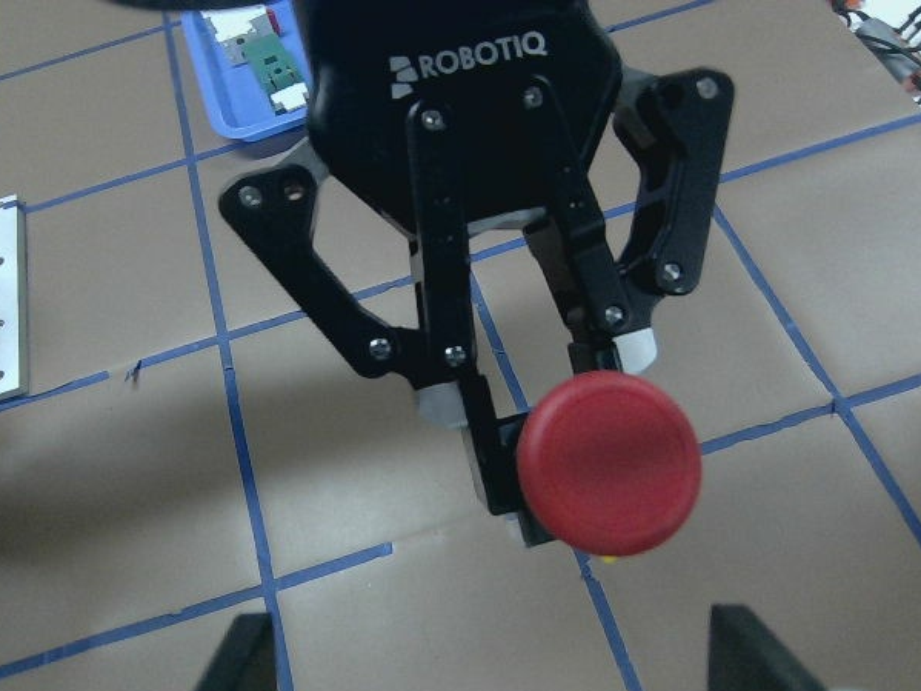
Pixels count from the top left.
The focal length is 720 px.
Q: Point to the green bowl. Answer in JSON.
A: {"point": null}
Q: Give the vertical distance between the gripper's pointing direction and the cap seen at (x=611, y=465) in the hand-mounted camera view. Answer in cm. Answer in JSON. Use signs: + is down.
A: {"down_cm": -3.7}
